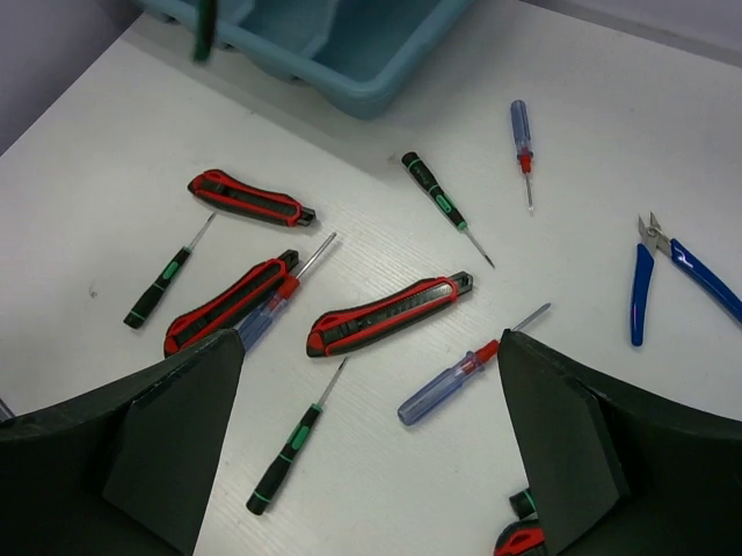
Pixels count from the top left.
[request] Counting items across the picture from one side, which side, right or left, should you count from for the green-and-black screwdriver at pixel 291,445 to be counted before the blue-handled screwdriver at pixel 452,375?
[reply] left
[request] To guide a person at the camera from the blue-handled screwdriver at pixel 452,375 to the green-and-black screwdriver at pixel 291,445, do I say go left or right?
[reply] left
